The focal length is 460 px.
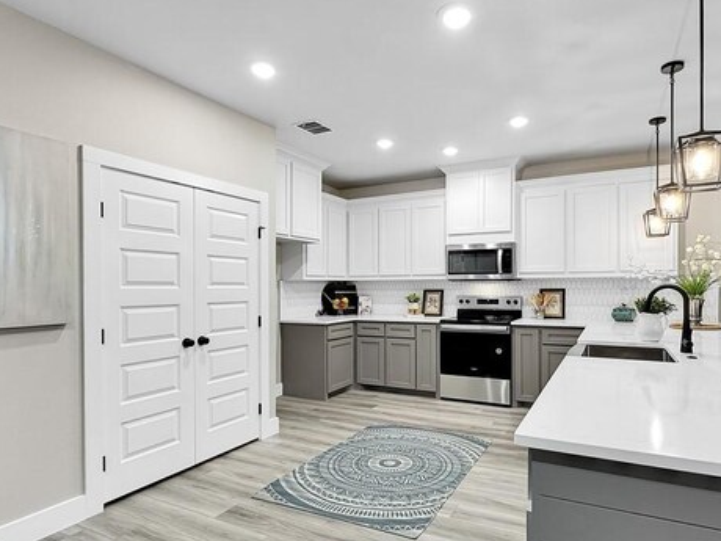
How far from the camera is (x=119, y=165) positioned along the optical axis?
9.50ft

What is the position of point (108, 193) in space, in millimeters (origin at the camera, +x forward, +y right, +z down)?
(2849, -1495, -463)

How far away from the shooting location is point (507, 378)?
4.78 m

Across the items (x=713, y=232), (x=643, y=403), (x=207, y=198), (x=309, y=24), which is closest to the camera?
(x=643, y=403)

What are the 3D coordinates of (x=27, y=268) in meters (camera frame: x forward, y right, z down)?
(2.47, -1.69, -0.01)

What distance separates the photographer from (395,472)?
3178mm

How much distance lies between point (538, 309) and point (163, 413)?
3964 mm

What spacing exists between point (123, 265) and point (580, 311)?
4528 millimetres

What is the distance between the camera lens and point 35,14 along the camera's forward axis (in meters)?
2.49

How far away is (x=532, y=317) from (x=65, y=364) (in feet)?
14.6

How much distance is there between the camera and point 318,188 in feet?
17.0

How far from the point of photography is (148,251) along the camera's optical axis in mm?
3069

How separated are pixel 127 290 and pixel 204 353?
2.49 ft

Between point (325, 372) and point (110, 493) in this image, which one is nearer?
point (110, 493)

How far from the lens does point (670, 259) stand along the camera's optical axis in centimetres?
436

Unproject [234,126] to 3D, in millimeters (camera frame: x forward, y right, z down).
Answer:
(3750, -1004, -1168)

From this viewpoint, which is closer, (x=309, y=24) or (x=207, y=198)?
(x=309, y=24)

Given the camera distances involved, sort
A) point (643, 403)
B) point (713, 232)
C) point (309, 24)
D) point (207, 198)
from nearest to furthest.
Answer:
point (643, 403), point (309, 24), point (207, 198), point (713, 232)

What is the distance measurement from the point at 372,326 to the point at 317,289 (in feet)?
3.25

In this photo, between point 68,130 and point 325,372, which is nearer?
point 68,130

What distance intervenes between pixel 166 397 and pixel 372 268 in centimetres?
332

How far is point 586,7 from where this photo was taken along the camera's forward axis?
2198 mm

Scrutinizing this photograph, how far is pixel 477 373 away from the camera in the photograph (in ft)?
16.1
